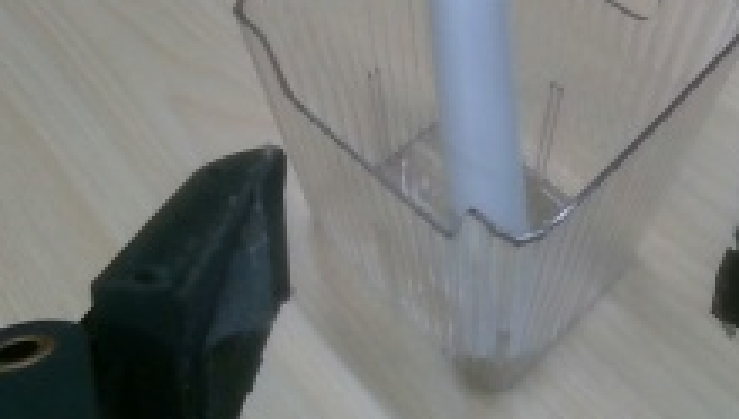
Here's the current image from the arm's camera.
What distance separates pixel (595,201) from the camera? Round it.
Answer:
16 cm
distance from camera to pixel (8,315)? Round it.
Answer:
27 cm
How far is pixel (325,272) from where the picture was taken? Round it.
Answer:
27 cm
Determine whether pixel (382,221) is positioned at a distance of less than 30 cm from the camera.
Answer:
yes
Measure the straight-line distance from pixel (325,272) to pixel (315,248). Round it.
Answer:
1 cm
